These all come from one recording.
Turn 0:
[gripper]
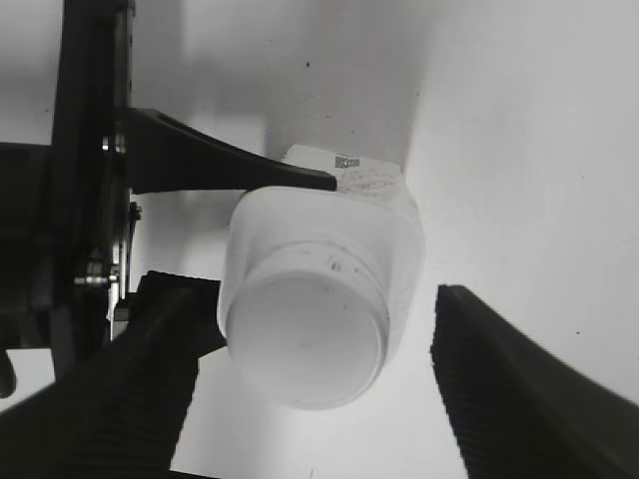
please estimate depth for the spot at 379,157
22.4 cm.
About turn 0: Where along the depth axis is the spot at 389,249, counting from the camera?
13.1 cm.
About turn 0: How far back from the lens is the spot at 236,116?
22.2 cm.
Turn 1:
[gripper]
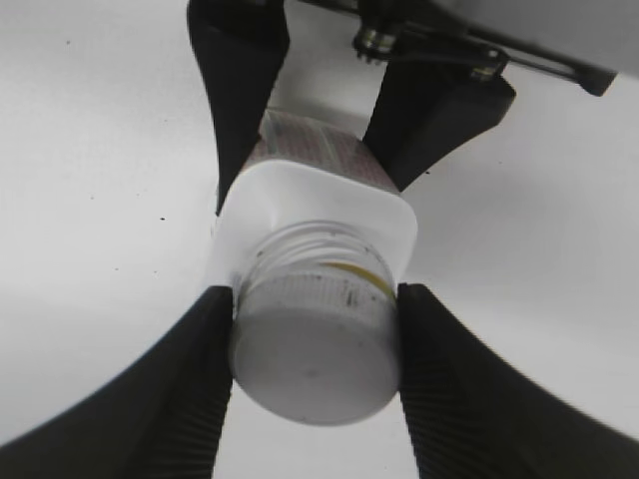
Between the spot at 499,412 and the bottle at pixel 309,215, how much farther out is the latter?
5.1 cm.
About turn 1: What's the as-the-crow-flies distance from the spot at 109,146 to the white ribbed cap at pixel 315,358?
15.2 cm.
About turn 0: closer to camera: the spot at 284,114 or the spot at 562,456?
The spot at 562,456.
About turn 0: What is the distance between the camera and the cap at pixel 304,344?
11.2 cm.
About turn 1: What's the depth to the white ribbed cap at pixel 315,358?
10.0 cm.
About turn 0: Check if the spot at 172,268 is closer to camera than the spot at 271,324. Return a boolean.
False
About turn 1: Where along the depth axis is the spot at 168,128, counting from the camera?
20.8 cm.
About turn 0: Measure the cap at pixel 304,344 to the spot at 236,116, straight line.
13.8 cm.
